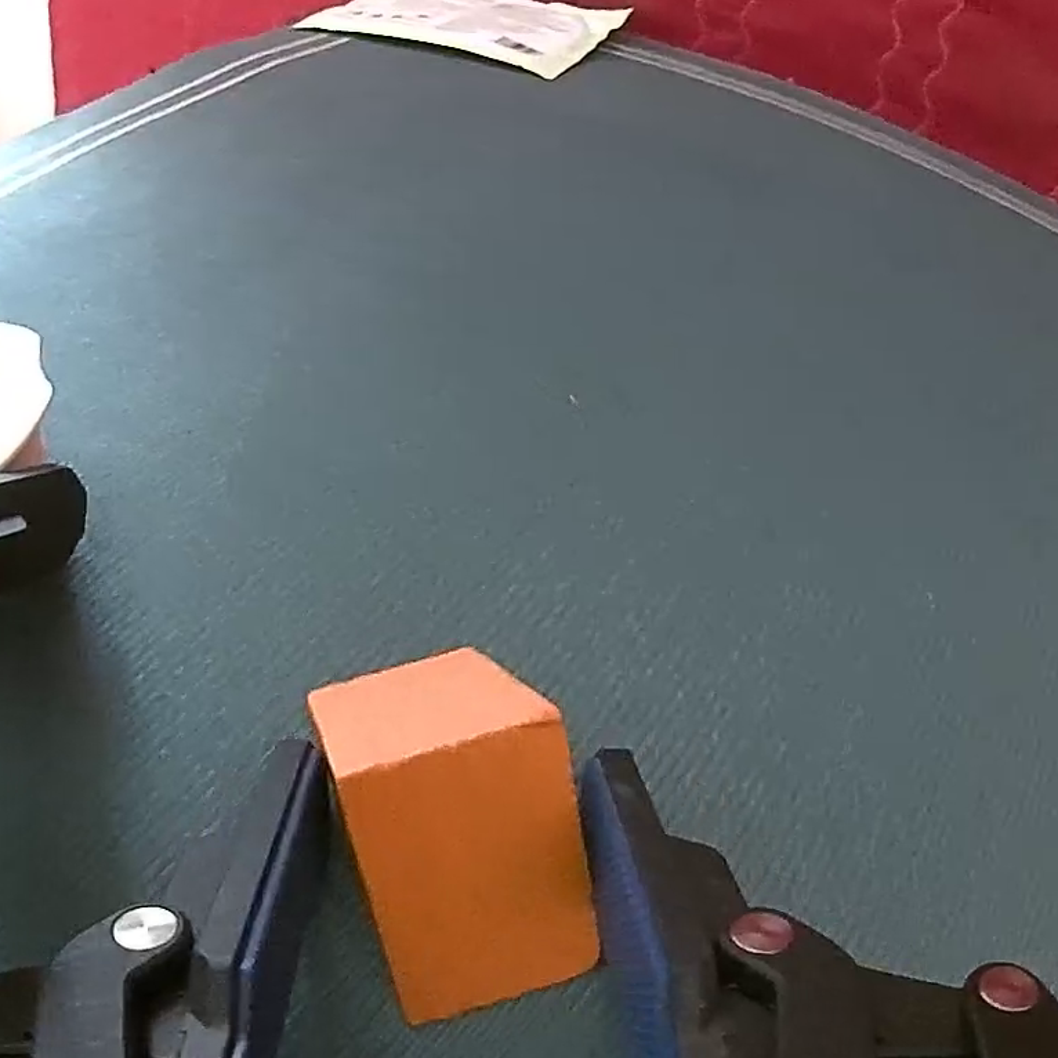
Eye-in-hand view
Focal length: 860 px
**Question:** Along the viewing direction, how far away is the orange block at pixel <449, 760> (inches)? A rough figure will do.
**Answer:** 4 inches

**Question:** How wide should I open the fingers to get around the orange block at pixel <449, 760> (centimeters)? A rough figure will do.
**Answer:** 3 centimeters

